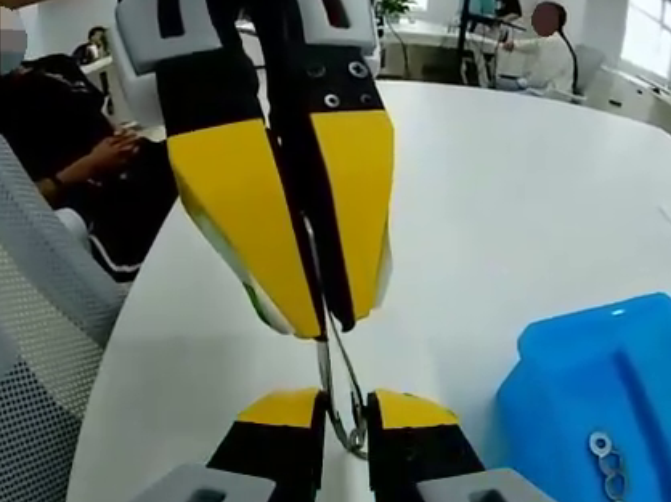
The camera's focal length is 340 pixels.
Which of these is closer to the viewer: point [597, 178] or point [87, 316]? Point [87, 316].
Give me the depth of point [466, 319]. 19.2 cm.
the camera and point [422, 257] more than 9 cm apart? Yes.
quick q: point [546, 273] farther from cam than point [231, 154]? Yes.
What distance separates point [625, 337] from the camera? 14.3 cm.
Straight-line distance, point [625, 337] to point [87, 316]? 34.7 cm.
